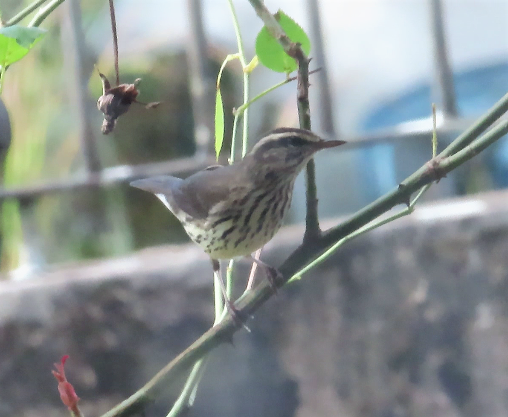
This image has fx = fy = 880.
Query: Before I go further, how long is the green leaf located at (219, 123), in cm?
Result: Around 3 cm
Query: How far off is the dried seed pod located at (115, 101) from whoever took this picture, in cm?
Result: Around 34 cm
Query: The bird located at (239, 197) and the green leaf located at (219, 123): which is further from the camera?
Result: The bird
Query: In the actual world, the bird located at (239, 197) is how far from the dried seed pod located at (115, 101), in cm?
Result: Around 15 cm
